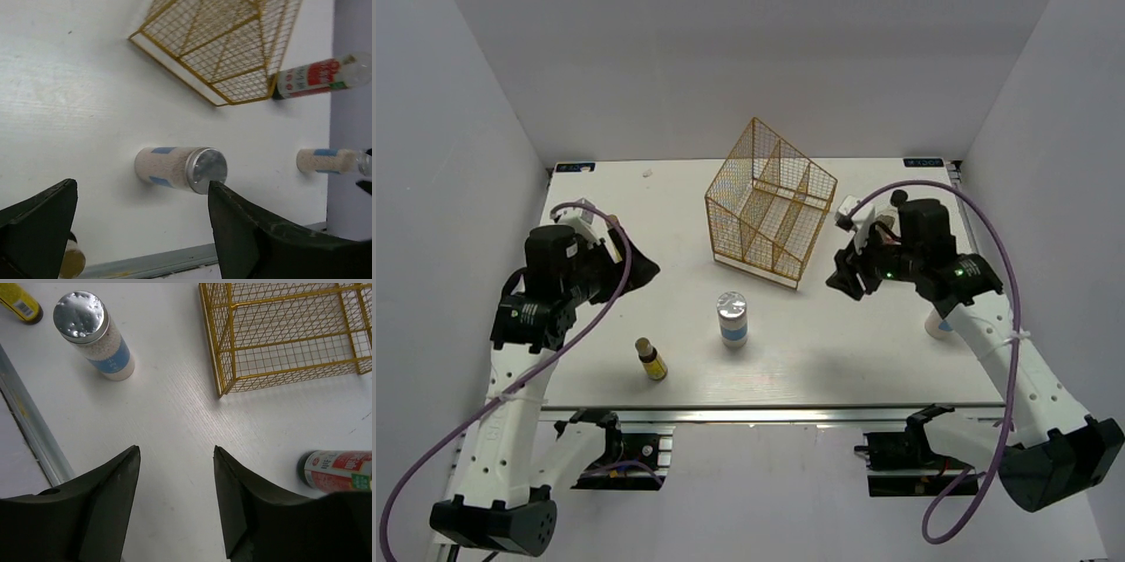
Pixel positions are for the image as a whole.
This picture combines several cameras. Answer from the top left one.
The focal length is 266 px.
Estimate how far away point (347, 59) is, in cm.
46.6
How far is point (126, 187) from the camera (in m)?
0.429
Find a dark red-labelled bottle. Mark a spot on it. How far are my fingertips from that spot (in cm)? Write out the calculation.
Where the fingertips would meet: pixel (141, 185), depth ≈ 14.9 cm
Dark red-labelled bottle: pixel (318, 75), depth ≈ 50.3 cm
Ahead = object depth - fingertip depth = 50.3 - 14.9 = 35.4 cm
Right of the fingertips ≈ 32.7 cm
Down from the fingertips ≈ -17.0 cm
Distance = √(ahead² + right² + down²) = √(35.4² + 32.7² + (-17.0)²) = 51.1 cm
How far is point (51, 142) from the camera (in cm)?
36.9
